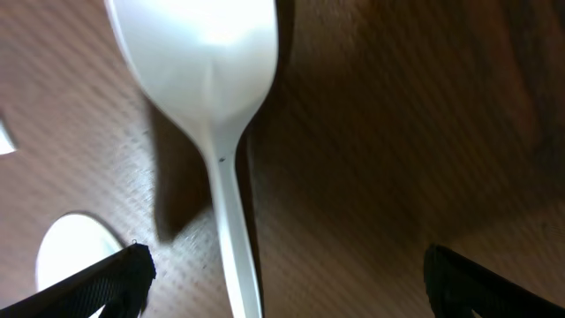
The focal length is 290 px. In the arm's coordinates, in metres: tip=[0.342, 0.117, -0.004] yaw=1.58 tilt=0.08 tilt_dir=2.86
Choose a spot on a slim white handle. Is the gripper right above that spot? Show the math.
Slim white handle: pixel (240, 274)
Going straight down, the gripper lands at: (281, 242)
Gap right in the picture ≈ -0.016 m
Gap up in the picture ≈ -0.016 m
Picture right, in the arm's axes = (cos(yaw), sin(yaw)) = (cos(1.58), sin(1.58)) = (-0.009, 1.000)
Picture up, in the arm's axes = (-sin(yaw), cos(yaw)) = (-1.000, -0.009)
Move = gap right × picture right + gap up × picture up = -0.016 × (-0.009, 1.000) + (-0.016) × (-1.000, -0.009) = (0.016, -0.016) m
Target = tip + move = (0.342, 0.117) + (0.016, -0.016) = (0.358, 0.101) m
Length of the move = √(0.016² + (-0.016)²) = 0.023 m
Lined up (within 0.02 m)? 0.023 ≥ 0.02, so no
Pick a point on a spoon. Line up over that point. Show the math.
Spoon: pixel (199, 44)
Going straight down, the gripper lands at: (281, 242)
Gap right in the picture ≈ -0.022 m
Gap up in the picture ≈ 0.066 m
Picture right, in the arm's axes = (cos(yaw), sin(yaw)) = (cos(1.58), sin(1.58)) = (-0.009, 1.000)
Picture up, in the arm's axes = (-sin(yaw), cos(yaw)) = (-1.000, -0.009)
Move = gap right × picture right + gap up × picture up = -0.022 × (-0.009, 1.000) + 0.066 × (-1.000, -0.009) = (-0.066, -0.023) m
Target = tip + move = (0.342, 0.117) + (-0.066, -0.023) = (0.276, 0.094) m
Length of the move = √((-0.066)² + (-0.023)²) = 0.070 m
Lined up to begin with (within 0.02 m)? 0.070 ≥ 0.02, so no
